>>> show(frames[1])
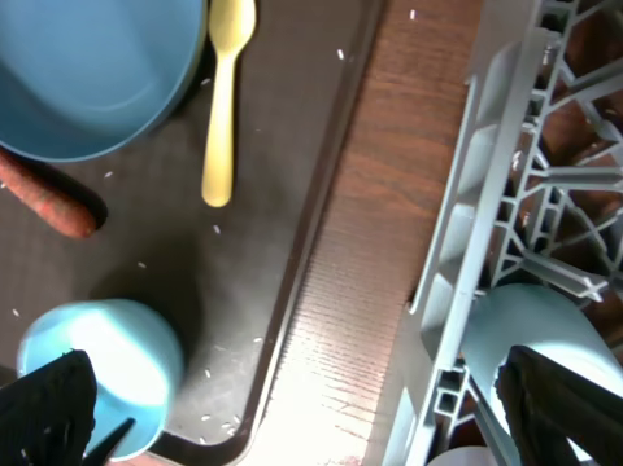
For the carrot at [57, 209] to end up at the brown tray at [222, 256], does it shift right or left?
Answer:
right
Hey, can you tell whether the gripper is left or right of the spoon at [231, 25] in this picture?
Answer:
right
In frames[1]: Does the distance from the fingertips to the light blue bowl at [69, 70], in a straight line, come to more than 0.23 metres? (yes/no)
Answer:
Yes
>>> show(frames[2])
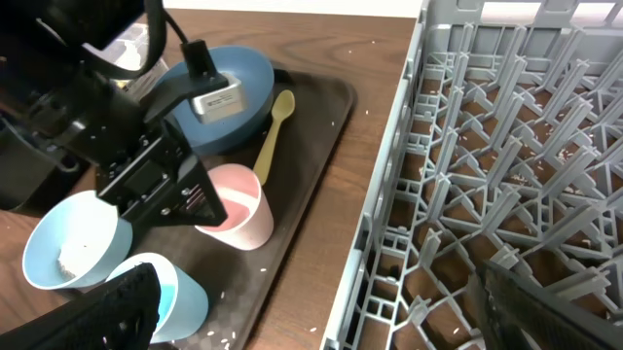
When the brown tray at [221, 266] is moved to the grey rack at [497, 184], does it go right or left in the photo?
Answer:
right
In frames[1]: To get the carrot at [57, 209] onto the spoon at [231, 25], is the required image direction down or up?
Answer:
up
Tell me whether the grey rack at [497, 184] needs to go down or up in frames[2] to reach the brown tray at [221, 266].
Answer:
down
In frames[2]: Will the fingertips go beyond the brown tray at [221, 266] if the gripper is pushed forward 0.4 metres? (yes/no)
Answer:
Yes
